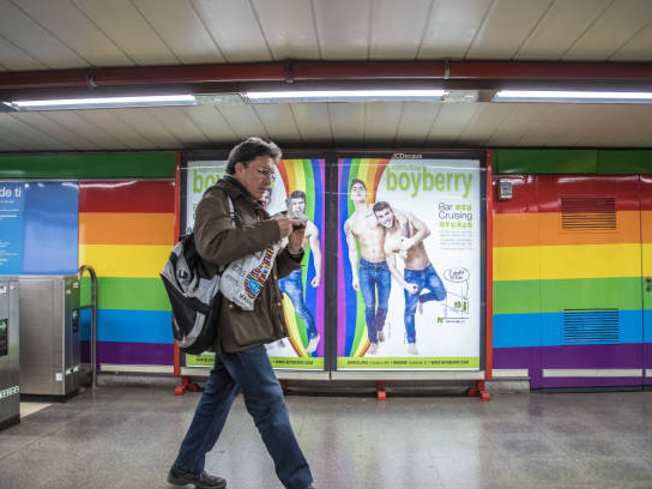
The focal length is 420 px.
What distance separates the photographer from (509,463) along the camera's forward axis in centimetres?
275

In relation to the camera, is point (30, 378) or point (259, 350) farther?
point (30, 378)

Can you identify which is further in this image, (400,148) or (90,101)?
(400,148)

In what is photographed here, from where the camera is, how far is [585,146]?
4395 mm

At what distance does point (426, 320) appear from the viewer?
163 inches

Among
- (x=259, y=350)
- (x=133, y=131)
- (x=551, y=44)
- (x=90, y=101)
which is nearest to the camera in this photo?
(x=259, y=350)

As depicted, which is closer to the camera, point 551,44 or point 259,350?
point 259,350

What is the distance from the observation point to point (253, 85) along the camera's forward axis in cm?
293

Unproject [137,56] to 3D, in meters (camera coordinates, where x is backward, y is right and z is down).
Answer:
(-2.72, -1.21, -1.20)

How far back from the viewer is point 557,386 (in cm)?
437

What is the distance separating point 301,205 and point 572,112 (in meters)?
2.48

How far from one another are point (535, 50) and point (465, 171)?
166cm

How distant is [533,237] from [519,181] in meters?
0.61

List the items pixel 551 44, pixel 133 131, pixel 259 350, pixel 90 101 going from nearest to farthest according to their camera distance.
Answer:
1. pixel 259 350
2. pixel 551 44
3. pixel 90 101
4. pixel 133 131

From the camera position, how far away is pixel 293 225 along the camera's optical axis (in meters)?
1.93

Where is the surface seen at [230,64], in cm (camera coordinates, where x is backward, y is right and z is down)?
(-281, -63, -120)

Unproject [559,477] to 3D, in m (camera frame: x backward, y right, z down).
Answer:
(-2.56, 1.42, 1.42)

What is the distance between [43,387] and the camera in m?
4.04

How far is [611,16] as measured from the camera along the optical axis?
223 centimetres

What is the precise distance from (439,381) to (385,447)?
154 centimetres

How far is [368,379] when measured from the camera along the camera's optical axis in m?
4.16

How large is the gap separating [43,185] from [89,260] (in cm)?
100

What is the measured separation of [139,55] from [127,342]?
306cm
